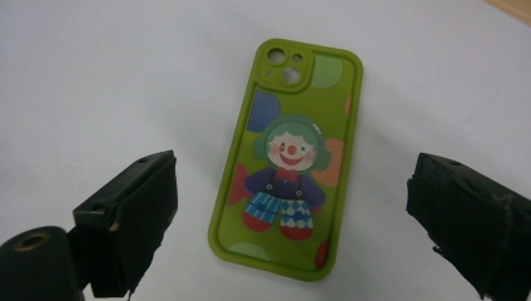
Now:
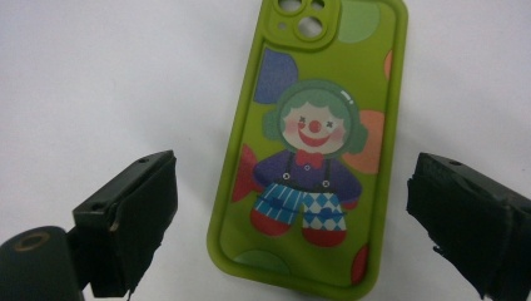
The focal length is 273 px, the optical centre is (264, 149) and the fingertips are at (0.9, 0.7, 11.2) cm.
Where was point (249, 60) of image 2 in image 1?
[244, 98]
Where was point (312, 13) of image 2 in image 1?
[293, 64]
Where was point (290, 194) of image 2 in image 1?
[272, 200]
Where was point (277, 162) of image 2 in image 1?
[263, 176]
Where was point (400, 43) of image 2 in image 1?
[357, 89]
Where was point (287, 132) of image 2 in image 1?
[271, 153]
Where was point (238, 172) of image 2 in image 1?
[233, 183]
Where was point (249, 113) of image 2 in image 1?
[243, 138]
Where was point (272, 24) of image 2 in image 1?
[262, 72]
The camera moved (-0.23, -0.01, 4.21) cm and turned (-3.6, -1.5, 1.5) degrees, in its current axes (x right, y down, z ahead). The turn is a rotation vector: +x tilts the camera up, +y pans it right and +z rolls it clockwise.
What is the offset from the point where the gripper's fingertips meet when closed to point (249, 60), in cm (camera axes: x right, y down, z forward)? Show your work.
Same point in image 1: (244, 98)
Lens distortion: small
With the camera's turn undone = (244, 98) rotated by (3.6, 1.5, -1.5) degrees = (249, 81)
Shift in y = 81 - 60 = 21 px
Pixels from centre = 81 - 149 = -68 px
Depth = (focal length * move down - pixels from centre * move ahead) / shift = (273 * (-0.01) - (-68) * 4.21) / 21 = (-2.73 - (-286.28)) / 21 = 283.55 / 21 = 13.5 cm
Right of the camera = (x - centre x) * depth / focal length = (249 - 264) * 13.5 / 273 = -0.7 cm
Down from the camera = (y - centre y) * depth / focal length = (60 - 149) * 13.5 / 273 = -4.4 cm
Offset = (right, down, depth) - fingertips = (-0.7, -4.4, 13.5) - (0.9, 0.7, 11.2) = (-1.6, -5.1, 2.3) cm
Between the fingers? no
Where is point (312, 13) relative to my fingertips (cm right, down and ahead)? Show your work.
Same point in image 1: (293, 64)
Lens distortion: small
With the camera's turn undone = (293, 64) rotated by (3.6, 1.5, -1.5) degrees = (298, 44)
Shift in y = 44 - 13 = 31 px
Pixels from centre = 44 - 149 = -105 px
Depth = (focal length * move down - pixels from centre * move ahead) / shift = (273 * (-0.01) - (-105) * 4.21) / 31 = (-2.73 - (-442.05)) / 31 = 439.32 / 31 = 14.2 cm
Right of the camera = (x - centre x) * depth / focal length = (312 - 264) * 14.2 / 273 = 2.5 cm
Down from the camera = (y - centre y) * depth / focal length = (13 - 149) * 14.2 / 273 = -7.1 cm
Offset = (right, down, depth) - fingertips = (2.5, -7.1, 14.2) - (0.9, 0.7, 11.2) = (1.6, -7.8, 3.0) cm
Between the fingers? no
